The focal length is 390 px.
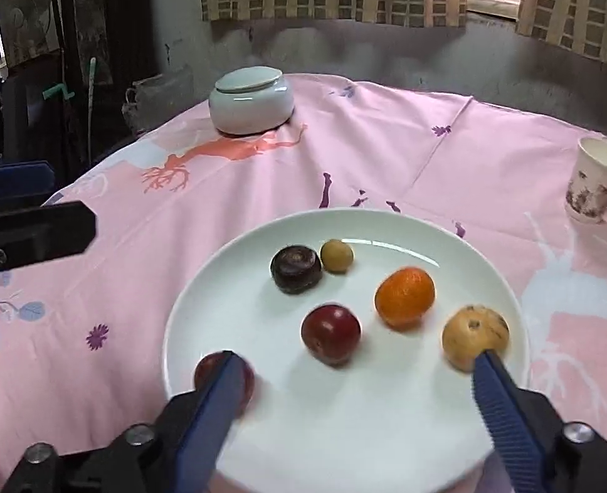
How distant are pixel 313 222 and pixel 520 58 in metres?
0.927

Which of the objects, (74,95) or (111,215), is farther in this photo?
(74,95)

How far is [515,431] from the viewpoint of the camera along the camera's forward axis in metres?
0.073

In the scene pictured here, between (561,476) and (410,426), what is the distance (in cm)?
18.0

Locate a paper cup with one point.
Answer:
(597, 180)

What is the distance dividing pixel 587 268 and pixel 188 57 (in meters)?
1.627

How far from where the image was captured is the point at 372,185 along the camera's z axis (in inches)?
17.18

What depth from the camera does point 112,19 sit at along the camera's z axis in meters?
1.288

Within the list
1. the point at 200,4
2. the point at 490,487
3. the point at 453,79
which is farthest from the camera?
the point at 200,4

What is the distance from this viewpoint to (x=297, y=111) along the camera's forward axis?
61.3 cm

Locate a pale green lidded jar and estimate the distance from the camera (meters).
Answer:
[253, 101], 0.547 meters

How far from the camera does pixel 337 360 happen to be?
0.251 metres

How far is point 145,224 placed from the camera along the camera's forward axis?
16.62 inches

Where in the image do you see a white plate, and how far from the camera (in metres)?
[365, 450], 0.212 metres

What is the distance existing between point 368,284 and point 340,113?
1.208 feet

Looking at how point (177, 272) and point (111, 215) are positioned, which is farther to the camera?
point (111, 215)

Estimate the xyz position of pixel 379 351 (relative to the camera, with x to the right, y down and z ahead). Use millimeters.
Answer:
(53, 76, 266)

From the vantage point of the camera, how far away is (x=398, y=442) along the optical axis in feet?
0.695

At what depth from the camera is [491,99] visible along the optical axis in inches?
38.56

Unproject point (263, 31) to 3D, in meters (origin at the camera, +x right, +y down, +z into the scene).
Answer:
(-0.166, -0.770, 1.230)
